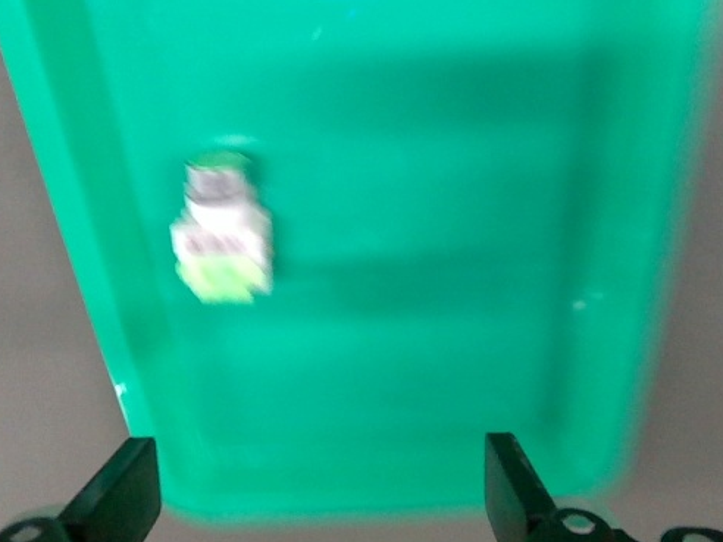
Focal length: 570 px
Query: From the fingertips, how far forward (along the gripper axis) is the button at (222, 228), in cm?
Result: 8.4
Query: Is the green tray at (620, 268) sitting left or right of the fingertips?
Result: right
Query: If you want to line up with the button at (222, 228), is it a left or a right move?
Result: left
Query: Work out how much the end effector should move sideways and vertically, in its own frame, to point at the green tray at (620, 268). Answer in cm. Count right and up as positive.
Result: [13.0, 4.9]
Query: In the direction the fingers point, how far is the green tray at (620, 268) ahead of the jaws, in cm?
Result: 10.1
